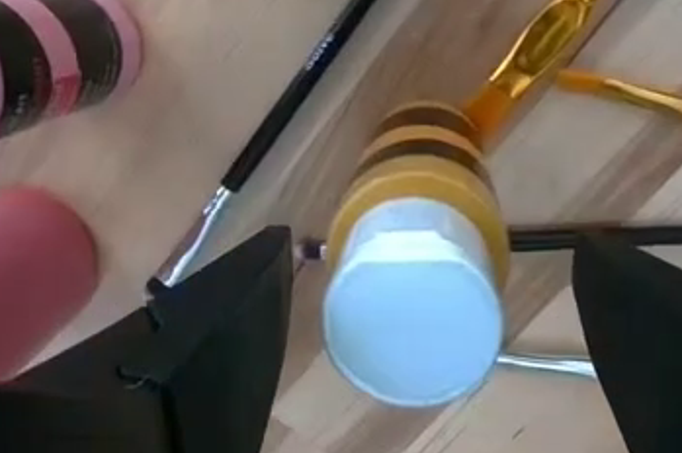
[request] How far do the fingertips need to slide left or right to match up with the small yellow bottle at 413,262? I need it in inches. Tell me briefly.
[reply] 0.2 inches to the left to line up with the small yellow bottle at 413,262.
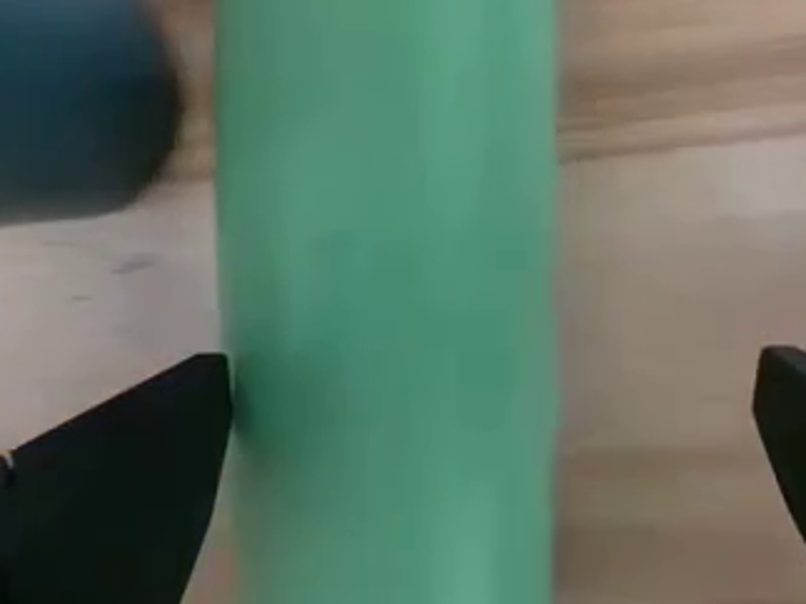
[request] How far do the fingertips need to slide left or right to match up with the green paint bottle at 380,218? I need it in inches. Tell me briefly.
[reply] 0.7 inches to the left to line up with the green paint bottle at 380,218.
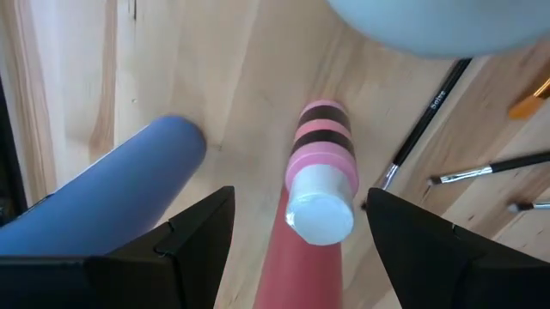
[request] How far do the fingertips need to slide left or right to match up with the small pink bottle at 320,172? I need it in inches. Tell me briefly.
[reply] 0.3 inches to the right to line up with the small pink bottle at 320,172.
